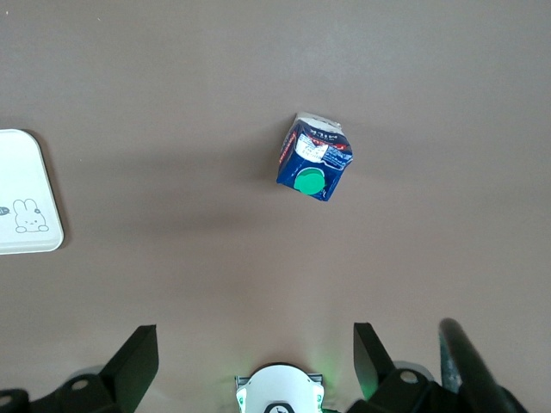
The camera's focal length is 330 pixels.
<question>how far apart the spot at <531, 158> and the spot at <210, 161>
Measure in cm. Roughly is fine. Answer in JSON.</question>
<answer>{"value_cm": 55}</answer>
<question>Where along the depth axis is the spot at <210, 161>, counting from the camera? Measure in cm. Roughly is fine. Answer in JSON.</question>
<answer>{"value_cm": 57}</answer>
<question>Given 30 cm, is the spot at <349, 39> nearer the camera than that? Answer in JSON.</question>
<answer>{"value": false}</answer>
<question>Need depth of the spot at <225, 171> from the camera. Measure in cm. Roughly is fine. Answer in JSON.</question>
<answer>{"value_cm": 57}</answer>
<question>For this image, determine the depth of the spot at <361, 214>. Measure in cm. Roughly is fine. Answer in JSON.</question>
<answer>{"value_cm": 60}</answer>
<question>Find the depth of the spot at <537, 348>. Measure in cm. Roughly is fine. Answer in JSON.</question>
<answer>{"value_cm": 69}</answer>
